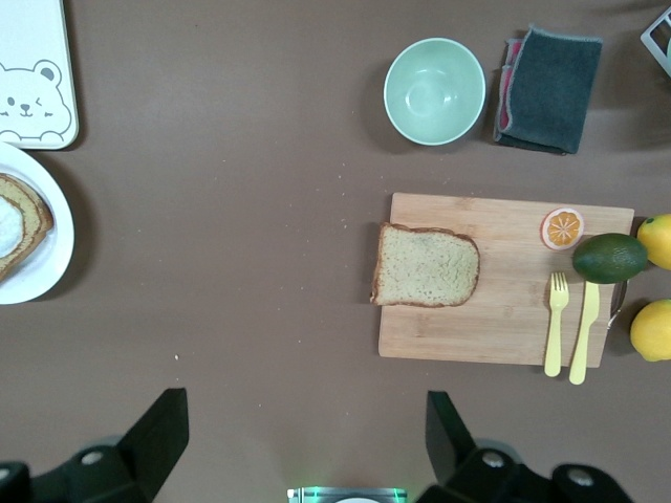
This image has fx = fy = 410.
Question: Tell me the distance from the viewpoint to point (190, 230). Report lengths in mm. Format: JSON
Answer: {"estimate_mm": 569}

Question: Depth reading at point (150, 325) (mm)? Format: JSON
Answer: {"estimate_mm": 601}

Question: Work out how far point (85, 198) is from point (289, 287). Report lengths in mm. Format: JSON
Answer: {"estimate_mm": 311}

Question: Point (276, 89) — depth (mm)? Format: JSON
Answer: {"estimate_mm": 528}

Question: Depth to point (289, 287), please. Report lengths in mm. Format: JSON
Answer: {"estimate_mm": 587}

